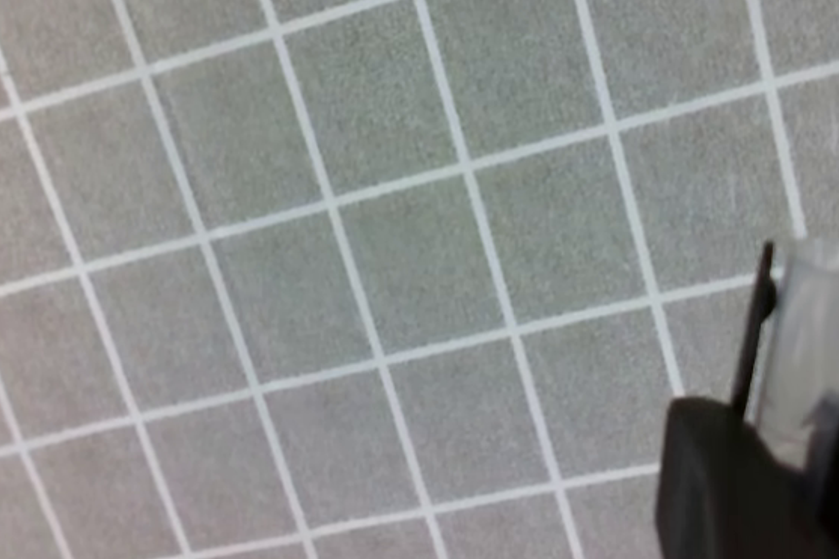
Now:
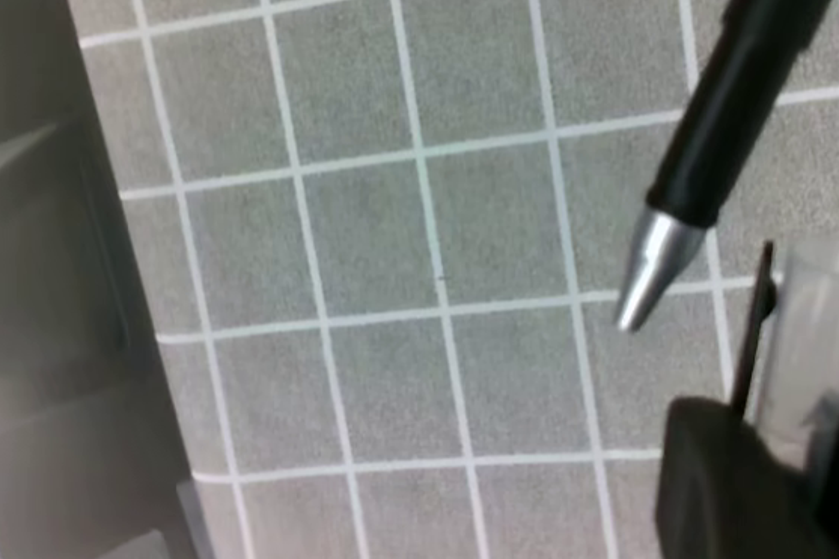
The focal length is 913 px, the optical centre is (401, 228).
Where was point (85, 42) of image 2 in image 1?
out of view
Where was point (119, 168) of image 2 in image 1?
out of view
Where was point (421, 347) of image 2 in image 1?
[4, 154]
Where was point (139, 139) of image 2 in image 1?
out of view
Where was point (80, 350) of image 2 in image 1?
out of view
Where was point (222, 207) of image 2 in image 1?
out of view
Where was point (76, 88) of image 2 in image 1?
out of view
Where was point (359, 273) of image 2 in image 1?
out of view
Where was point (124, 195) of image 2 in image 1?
out of view
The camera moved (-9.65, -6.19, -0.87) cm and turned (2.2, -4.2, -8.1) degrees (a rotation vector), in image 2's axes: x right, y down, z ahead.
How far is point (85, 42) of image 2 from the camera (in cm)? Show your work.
Match in image 1: out of view, so can't triangulate
Depth by eye ≈ 28.7 cm
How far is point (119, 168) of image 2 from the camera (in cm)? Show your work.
Match in image 1: out of view, so can't triangulate
Depth by eye ≈ 29.3 cm
